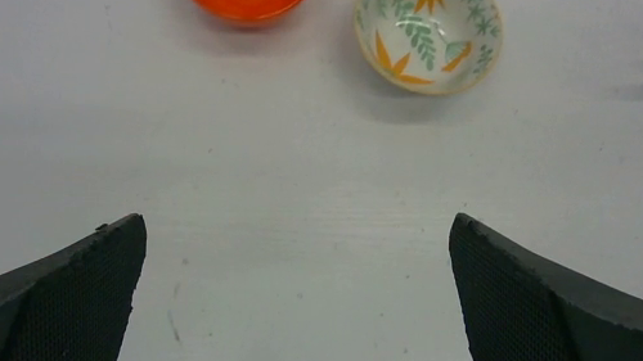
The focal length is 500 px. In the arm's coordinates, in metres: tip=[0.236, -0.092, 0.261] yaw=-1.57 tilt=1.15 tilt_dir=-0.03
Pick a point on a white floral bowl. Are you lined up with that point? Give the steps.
White floral bowl: at (427, 26)
Spot straight below the gripper: (283, 300)
Offset right in the picture: about 0.123 m
Offset up in the picture: about 0.236 m
Picture right, in the arm's axes = (cos(yaw), sin(yaw)) = (cos(-1.57), sin(-1.57)) = (0.001, -1.000)
Picture up, in the arm's axes = (-sin(yaw), cos(yaw)) = (1.000, 0.001)
Move = offset right * picture right + offset up * picture up = 0.123 * (0.001, -1.000) + 0.236 * (1.000, 0.001) = (0.236, -0.123) m
Target = tip + move = (0.236, -0.092) + (0.236, -0.123) = (0.472, -0.215) m
Distance to move = sqrt(0.236^2 + (-0.123)^2) = 0.266 m
Lined up (within 0.02 m)? 0.266 >= 0.02, so no
